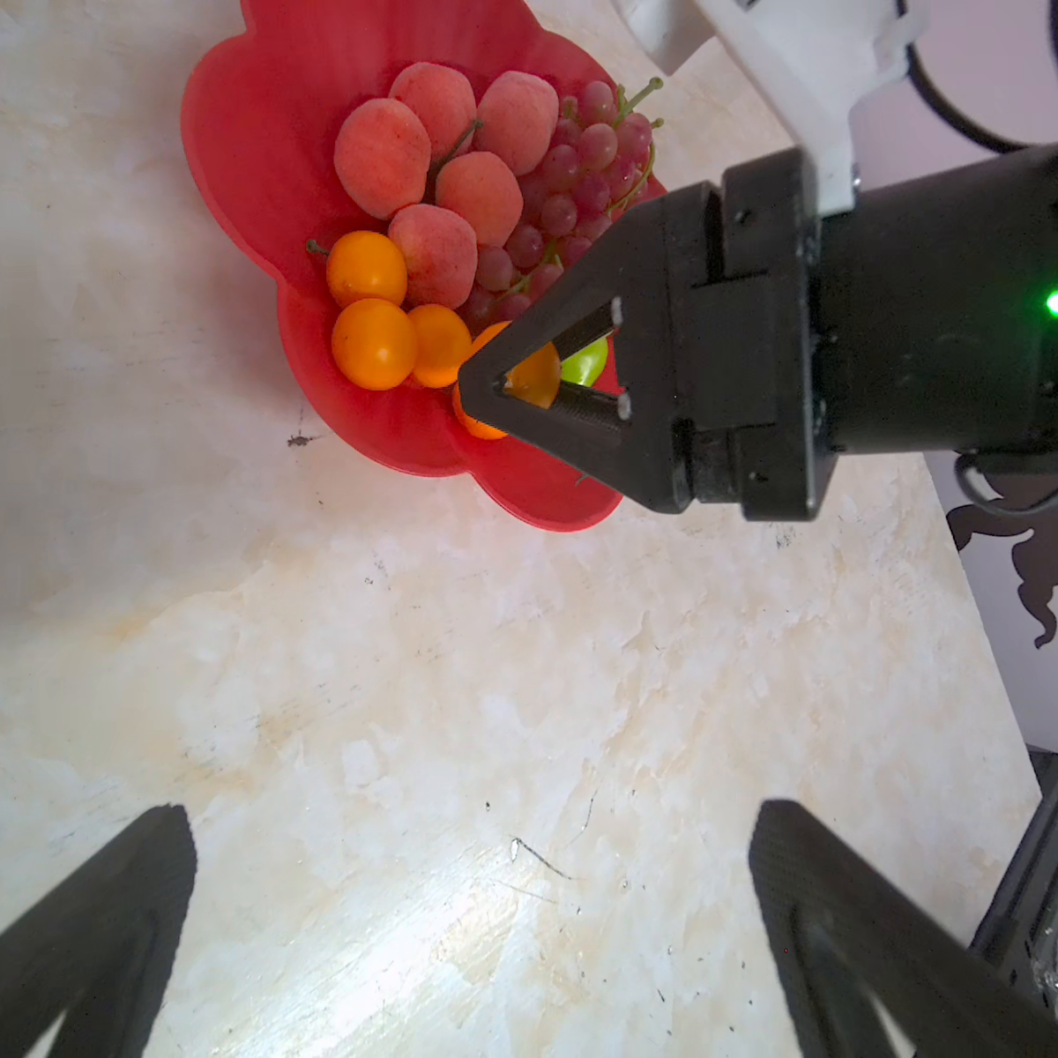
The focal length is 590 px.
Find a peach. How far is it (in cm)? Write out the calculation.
Location: (384, 141)
Opposite edges: (340, 179), (426, 132)
Span in pixels = sqrt((426 - 340)**2 + (179 - 132)**2) = 98 px
Actual span ~ 4.0 cm
Distance from the camera = focal length * actual span / span in pixels = 590 * 4.0 / 98 = 24.1 cm
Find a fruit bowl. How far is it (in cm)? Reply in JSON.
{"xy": [285, 78], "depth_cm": 22.9}
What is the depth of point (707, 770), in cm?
31.4
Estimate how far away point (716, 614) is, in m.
0.345
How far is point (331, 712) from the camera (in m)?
0.219
